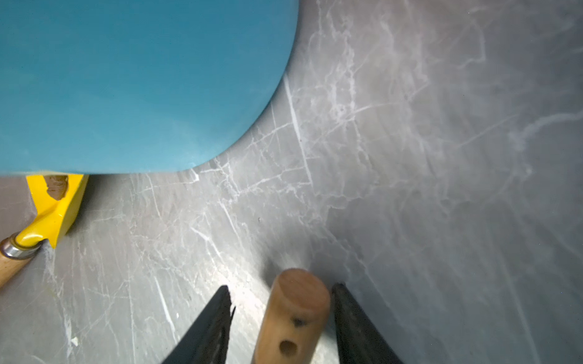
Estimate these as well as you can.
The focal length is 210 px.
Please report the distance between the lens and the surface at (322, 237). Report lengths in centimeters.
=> 10.5 cm, roughly.
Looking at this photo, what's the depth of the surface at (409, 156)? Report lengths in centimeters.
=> Close to 9.6 cm.
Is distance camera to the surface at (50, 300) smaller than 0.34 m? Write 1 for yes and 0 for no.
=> 1
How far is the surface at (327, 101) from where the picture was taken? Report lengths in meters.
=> Approximately 0.107 m.
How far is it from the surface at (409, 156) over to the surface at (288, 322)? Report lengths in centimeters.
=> Looks like 8.1 cm.
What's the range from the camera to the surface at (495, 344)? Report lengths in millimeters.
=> Roughly 86 mm from the viewpoint.
